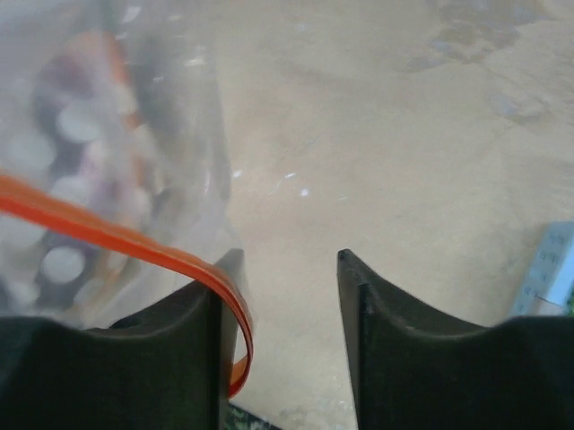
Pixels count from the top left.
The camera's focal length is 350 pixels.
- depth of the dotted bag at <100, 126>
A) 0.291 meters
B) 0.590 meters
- A) 0.291 meters
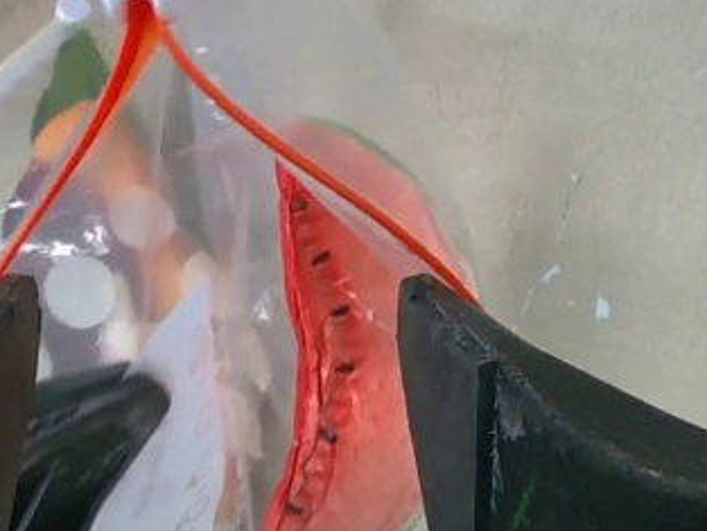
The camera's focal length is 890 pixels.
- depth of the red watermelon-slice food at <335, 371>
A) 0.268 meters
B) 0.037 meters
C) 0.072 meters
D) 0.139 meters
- A) 0.268 meters
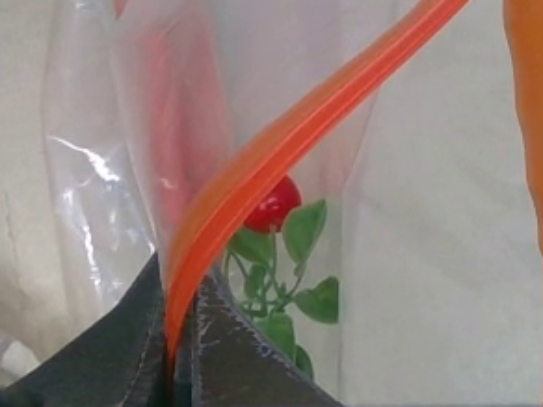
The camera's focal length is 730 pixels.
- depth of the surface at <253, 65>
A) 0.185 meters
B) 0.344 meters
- B) 0.344 meters
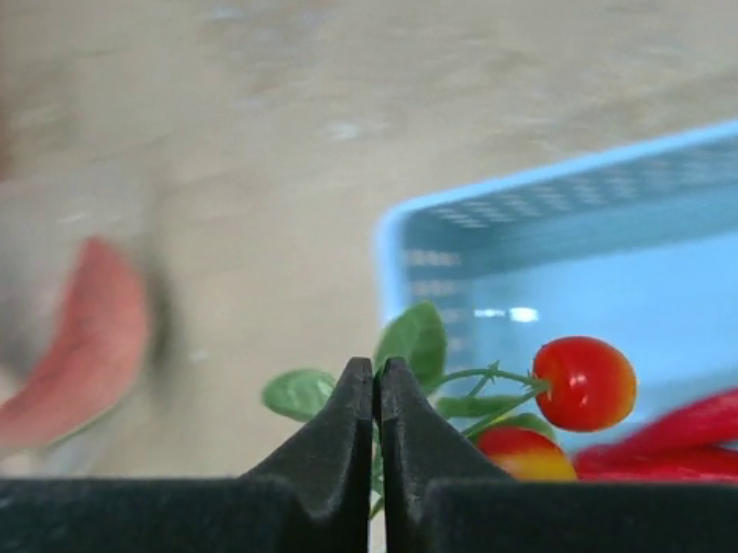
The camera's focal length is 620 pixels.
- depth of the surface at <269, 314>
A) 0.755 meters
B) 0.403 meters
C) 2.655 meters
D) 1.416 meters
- B) 0.403 meters
